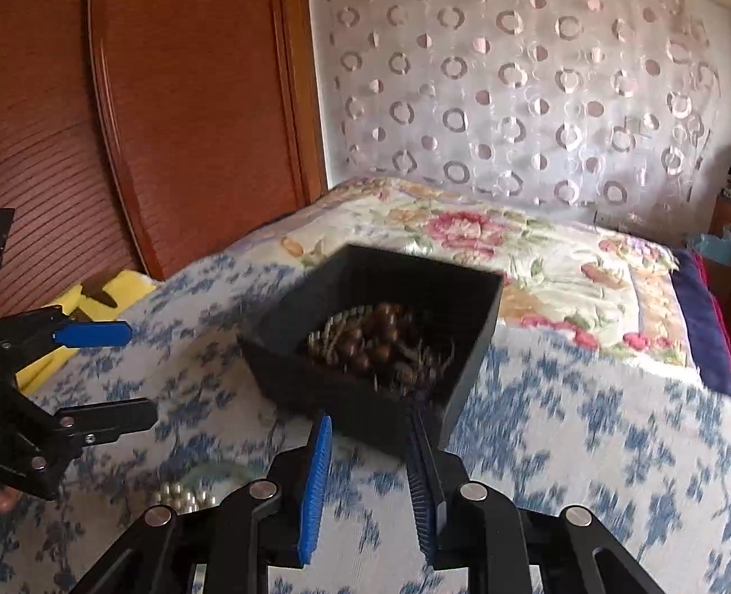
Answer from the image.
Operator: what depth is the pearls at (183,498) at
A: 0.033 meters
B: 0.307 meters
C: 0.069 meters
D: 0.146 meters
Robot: D
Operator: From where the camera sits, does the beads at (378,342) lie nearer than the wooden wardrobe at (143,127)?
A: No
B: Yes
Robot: B
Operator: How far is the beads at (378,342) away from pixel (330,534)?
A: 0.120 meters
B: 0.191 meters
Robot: A
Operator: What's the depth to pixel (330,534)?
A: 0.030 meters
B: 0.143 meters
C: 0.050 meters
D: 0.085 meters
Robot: B
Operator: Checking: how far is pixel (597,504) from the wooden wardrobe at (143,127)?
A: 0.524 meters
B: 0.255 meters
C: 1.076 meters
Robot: C
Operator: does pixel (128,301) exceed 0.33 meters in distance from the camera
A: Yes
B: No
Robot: A
